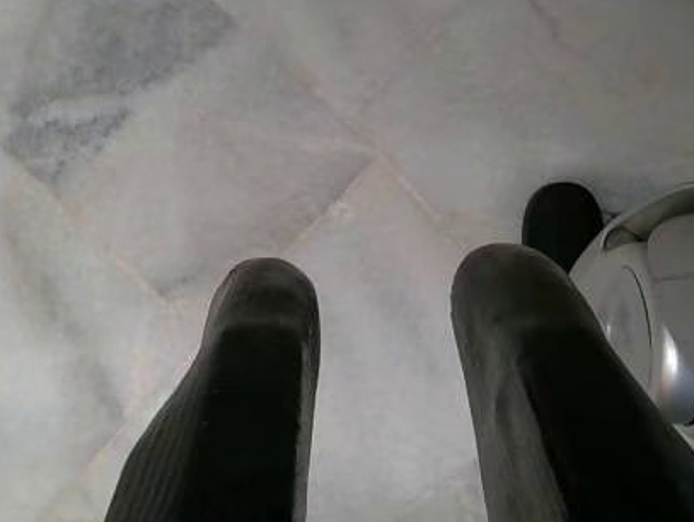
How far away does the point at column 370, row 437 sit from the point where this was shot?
I'd say 0.666 m.
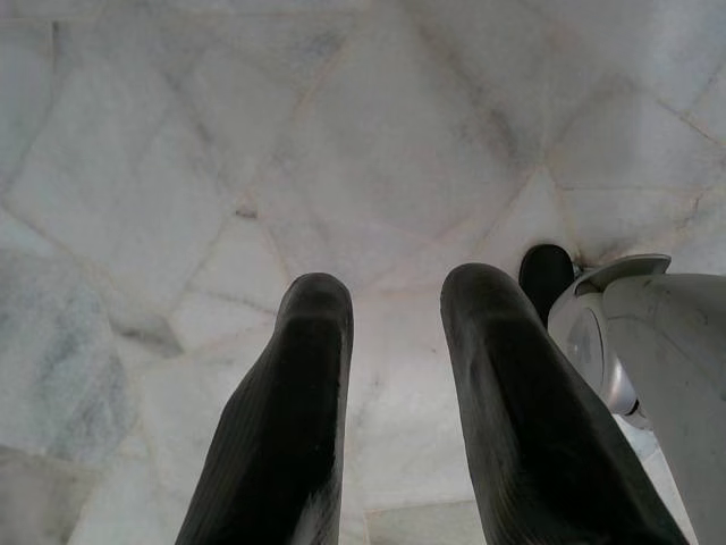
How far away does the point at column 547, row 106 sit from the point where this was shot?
I'd say 0.600 m.
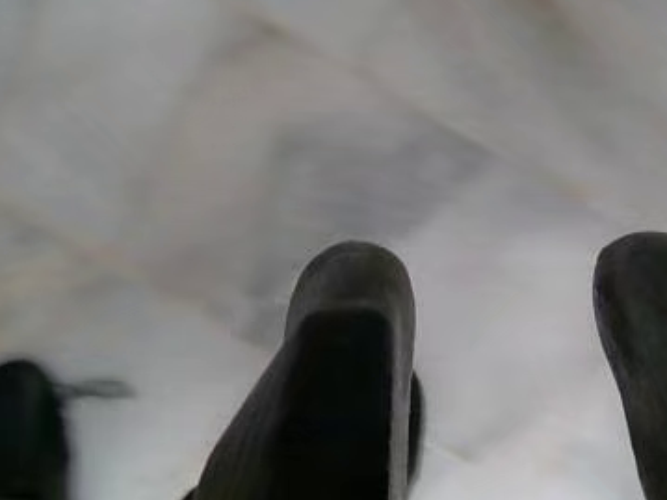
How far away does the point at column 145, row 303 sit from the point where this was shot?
I'd say 0.657 m.
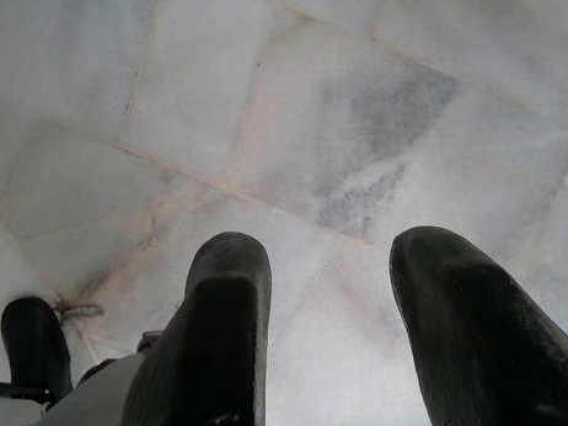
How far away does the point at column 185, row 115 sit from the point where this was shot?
I'd say 0.638 m.
